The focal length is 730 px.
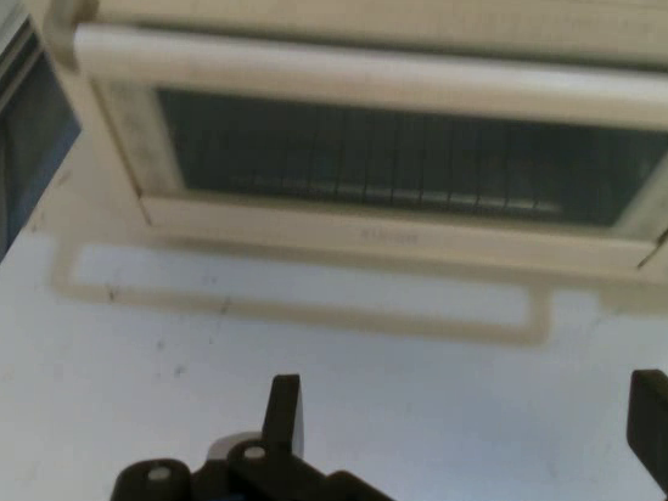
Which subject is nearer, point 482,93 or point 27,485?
point 482,93

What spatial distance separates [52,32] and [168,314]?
30.4 centimetres

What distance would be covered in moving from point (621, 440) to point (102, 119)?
17.47 inches

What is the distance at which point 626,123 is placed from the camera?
1.156ft

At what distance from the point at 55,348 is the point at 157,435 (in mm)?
116

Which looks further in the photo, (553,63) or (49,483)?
(49,483)

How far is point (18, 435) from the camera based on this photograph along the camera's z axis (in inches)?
22.29

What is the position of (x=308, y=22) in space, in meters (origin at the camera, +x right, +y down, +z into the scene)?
(-0.013, -0.117, 0.382)

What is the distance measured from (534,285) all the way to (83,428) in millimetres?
387

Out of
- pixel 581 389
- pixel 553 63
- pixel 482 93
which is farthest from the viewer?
pixel 581 389

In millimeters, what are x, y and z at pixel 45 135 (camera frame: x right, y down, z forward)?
(-348, -139, 896)

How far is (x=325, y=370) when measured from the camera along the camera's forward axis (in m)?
0.591

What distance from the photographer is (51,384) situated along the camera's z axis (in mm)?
585

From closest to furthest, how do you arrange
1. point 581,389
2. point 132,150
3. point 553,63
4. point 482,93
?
point 482,93 < point 553,63 < point 132,150 < point 581,389

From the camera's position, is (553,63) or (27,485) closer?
(553,63)

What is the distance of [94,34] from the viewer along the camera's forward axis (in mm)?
350

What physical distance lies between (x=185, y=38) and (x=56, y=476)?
365mm

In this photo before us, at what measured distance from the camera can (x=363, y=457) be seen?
55.8 cm

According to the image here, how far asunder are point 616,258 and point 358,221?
0.201 metres

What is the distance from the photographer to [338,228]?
1.897 ft

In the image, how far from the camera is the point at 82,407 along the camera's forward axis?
1.890ft

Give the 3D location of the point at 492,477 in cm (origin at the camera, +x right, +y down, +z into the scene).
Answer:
(11.8, 17.0, 55.2)

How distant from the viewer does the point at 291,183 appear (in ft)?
2.021
